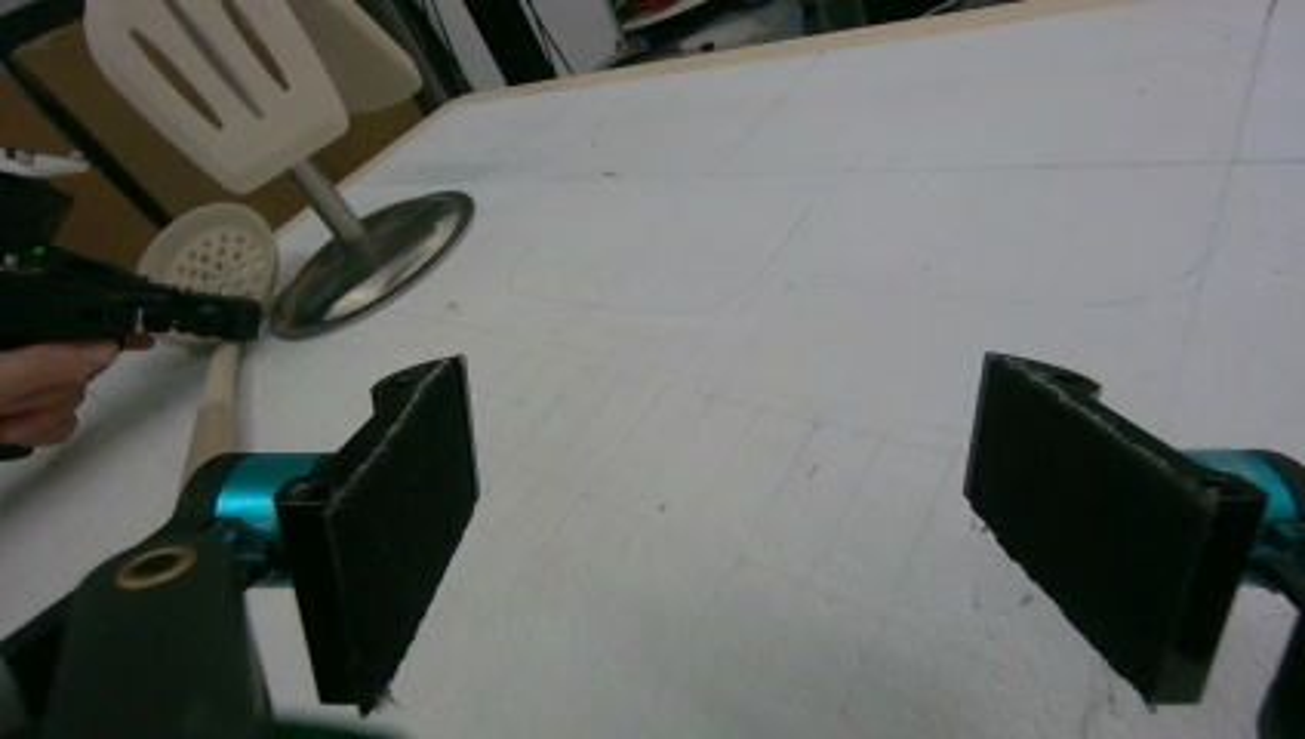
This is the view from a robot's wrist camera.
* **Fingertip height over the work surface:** 7.3 centimetres
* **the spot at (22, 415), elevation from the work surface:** 4.3 centimetres
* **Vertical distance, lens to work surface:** 15.1 centimetres
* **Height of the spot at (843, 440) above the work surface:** 0.0 centimetres
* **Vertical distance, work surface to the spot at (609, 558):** 0.0 centimetres
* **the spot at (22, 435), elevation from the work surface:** 3.4 centimetres
